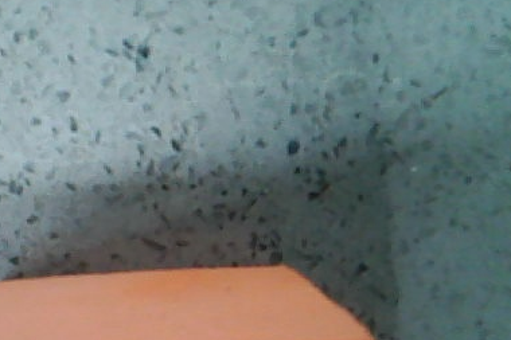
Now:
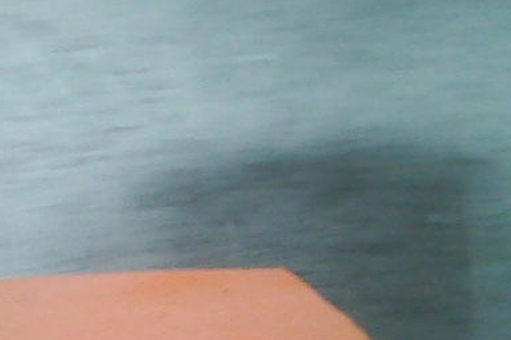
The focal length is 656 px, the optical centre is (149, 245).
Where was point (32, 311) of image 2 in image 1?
moved
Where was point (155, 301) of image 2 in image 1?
moved
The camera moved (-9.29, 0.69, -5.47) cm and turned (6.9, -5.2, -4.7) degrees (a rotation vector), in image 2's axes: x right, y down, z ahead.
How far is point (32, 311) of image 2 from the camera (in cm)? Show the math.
In image 1: it moved, so can't triangulate
Estimated depth ≈ 10.3 cm
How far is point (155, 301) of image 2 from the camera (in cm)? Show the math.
In image 1: it moved, so can't triangulate
Estimated depth ≈ 10.5 cm
